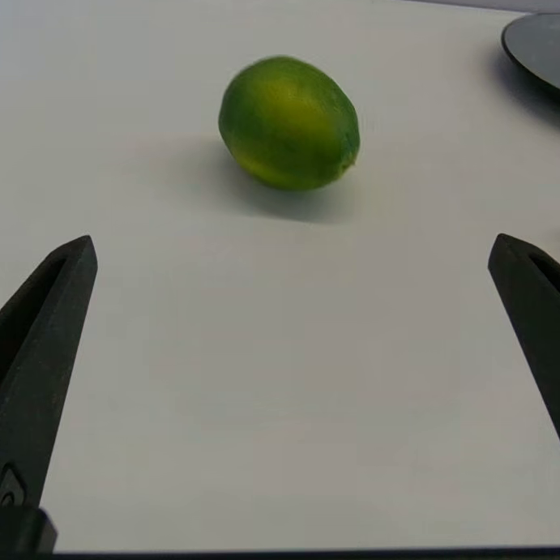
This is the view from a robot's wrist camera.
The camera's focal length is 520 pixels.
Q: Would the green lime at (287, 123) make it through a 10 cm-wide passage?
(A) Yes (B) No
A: A
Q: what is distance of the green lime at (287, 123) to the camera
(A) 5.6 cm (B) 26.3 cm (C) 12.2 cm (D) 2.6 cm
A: B
